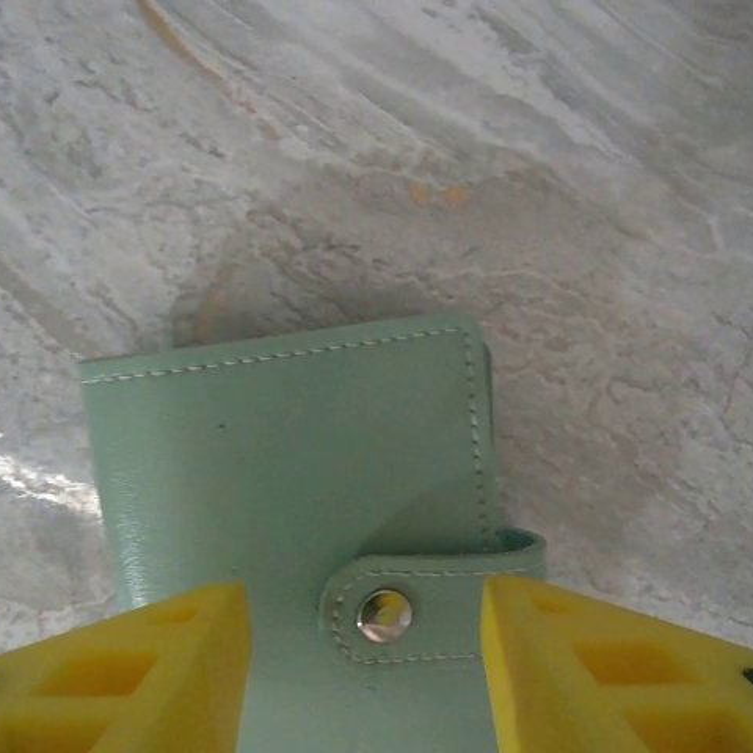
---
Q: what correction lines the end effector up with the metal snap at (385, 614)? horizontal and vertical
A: 0.1 in right, then 0.5 in down
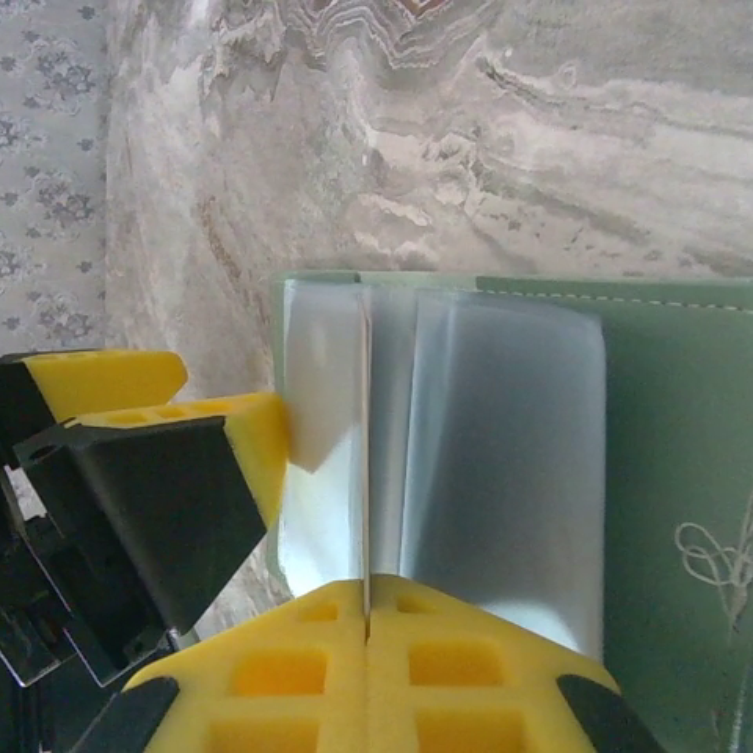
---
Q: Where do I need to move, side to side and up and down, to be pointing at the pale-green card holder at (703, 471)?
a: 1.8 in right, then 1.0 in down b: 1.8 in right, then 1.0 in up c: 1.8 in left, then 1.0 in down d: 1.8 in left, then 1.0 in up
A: b
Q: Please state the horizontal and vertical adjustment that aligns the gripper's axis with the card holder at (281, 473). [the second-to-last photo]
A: 0.6 in left, then 0.4 in up
